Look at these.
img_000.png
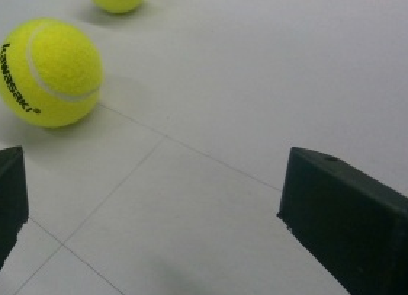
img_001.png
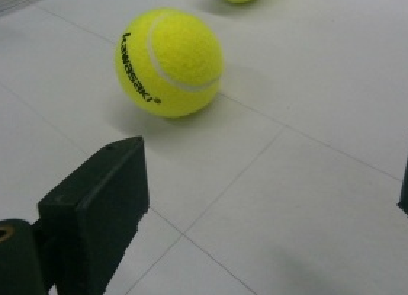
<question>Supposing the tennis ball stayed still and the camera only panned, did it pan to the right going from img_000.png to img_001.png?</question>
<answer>No.</answer>
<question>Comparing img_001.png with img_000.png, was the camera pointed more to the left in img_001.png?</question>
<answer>Yes.</answer>
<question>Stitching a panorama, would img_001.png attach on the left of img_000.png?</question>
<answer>Yes.</answer>
